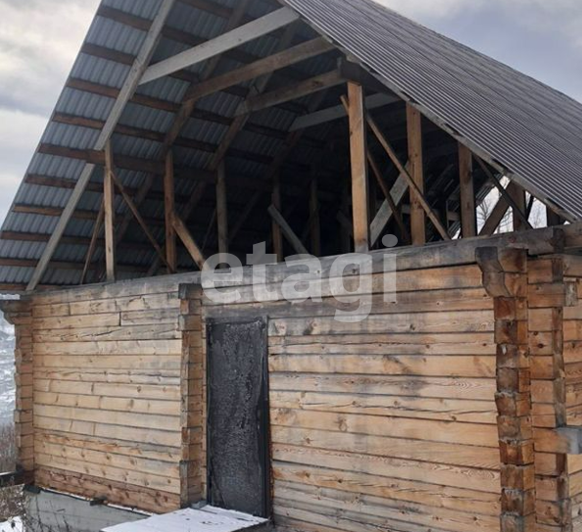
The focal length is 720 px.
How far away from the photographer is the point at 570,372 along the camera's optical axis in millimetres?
6608

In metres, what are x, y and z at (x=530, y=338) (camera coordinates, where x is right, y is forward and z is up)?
(2.08, 6.24, -0.63)

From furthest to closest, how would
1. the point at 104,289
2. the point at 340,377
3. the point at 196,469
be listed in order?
1. the point at 104,289
2. the point at 196,469
3. the point at 340,377

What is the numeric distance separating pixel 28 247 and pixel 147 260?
2024 millimetres

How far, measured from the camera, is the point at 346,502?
7336 millimetres

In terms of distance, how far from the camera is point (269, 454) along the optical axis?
8.11 meters

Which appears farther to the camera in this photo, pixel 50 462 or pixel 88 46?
pixel 50 462

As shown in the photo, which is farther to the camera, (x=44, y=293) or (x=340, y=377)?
(x=44, y=293)

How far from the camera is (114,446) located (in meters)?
10.3

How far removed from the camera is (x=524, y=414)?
607 centimetres

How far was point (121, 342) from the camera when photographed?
10304 mm

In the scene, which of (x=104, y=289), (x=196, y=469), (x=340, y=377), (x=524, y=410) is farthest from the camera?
(x=104, y=289)

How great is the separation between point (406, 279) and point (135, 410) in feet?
16.0

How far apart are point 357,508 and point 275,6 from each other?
6.85 metres

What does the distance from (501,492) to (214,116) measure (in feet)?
23.3

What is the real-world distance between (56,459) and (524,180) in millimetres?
8893

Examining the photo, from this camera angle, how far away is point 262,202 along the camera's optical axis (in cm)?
1298

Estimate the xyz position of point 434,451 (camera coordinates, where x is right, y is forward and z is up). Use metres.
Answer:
(1.33, 6.64, -1.71)

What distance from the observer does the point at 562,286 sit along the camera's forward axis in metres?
6.10

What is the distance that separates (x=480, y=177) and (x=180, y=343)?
828cm

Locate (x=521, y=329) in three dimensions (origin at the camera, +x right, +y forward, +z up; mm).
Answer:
(1971, 6131, -544)

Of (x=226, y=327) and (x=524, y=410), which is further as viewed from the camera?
(x=226, y=327)

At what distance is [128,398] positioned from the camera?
1016cm
